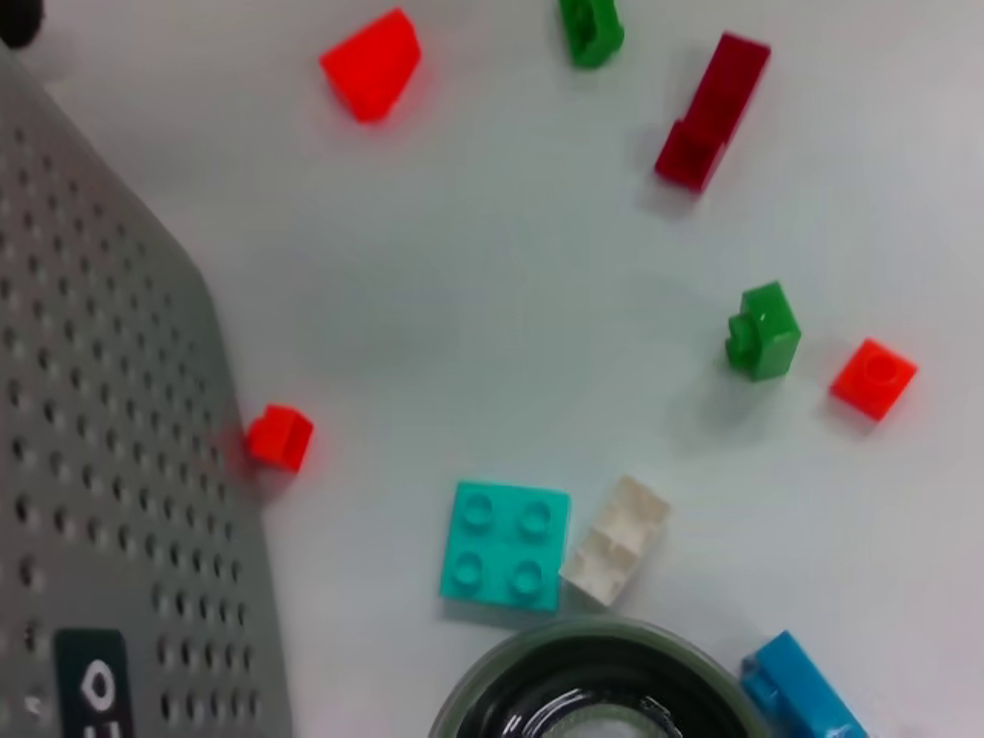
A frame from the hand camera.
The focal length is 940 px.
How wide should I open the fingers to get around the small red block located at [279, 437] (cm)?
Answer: 1.6 cm
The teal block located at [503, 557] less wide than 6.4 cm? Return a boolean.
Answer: true
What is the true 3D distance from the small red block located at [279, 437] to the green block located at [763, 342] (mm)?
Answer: 129 mm
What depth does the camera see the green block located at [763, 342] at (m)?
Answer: 0.229 m
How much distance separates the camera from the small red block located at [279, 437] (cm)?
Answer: 25.7 cm
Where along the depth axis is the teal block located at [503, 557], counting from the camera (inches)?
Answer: 9.5 in
